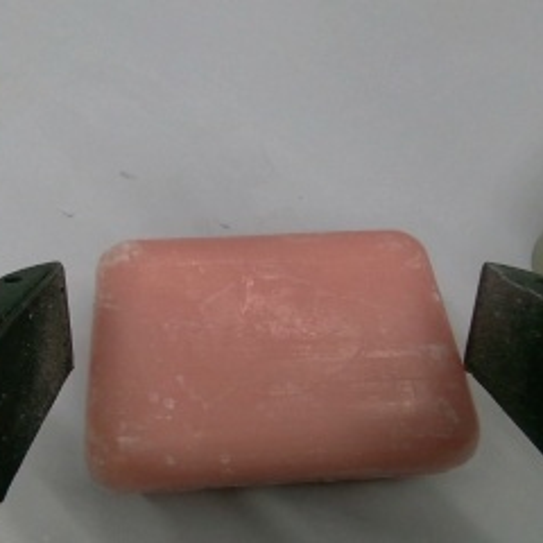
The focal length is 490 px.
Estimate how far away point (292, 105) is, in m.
0.174
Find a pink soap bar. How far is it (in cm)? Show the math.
Location: (277, 376)
Edge pixels: (273, 235), (283, 480)
Span in pixels = sqrt((283 - 273)**2 + (480 - 235)**2) = 245 px
Real span ~ 5.1 cm
Depth = focal length * real span / span in pixels = 490 * 5.1 / 245 = 10.2 cm
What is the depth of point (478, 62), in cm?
18.7
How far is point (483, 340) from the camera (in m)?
0.093
